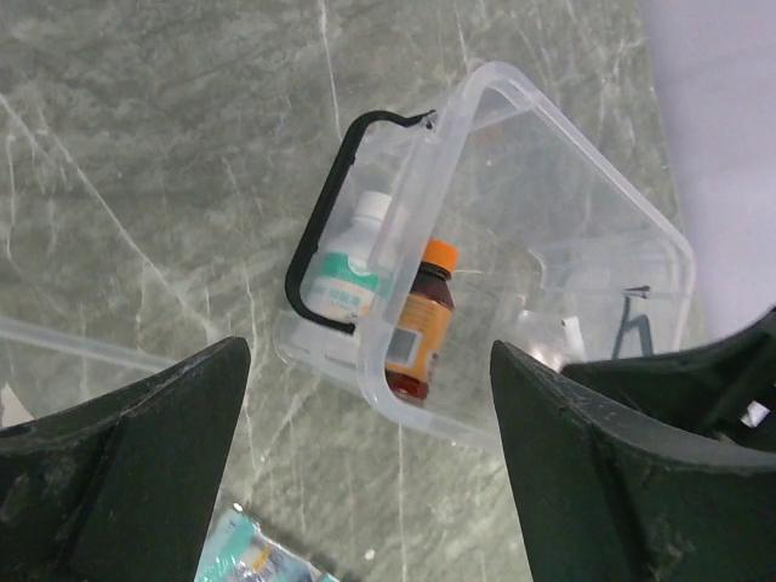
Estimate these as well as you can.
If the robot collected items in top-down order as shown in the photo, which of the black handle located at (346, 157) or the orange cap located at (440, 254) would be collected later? The orange cap.
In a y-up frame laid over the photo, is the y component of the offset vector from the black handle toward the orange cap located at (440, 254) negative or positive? Negative.
